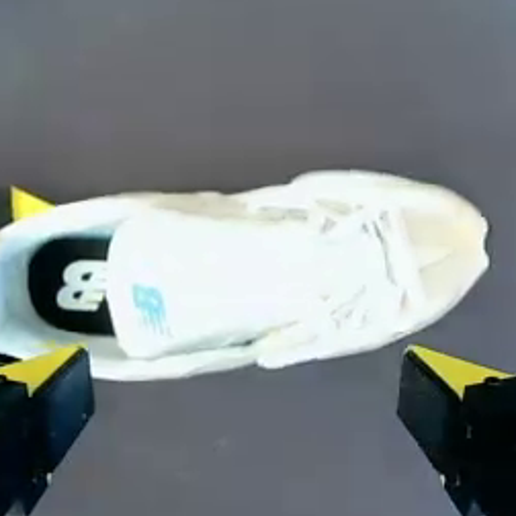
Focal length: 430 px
Assuming grippers parked at each side edge of the image and the closer one picks things up, will the left gripper pick up the insole? -> yes
If the gripper were lined up over the insole but meant to reach the tongue, which way should it shift in the image, left or right? -> right
Suppose a coordinate system puts the white sneaker at a higher x than the tongue. Toward which image side, right or left, does x increase? -> right
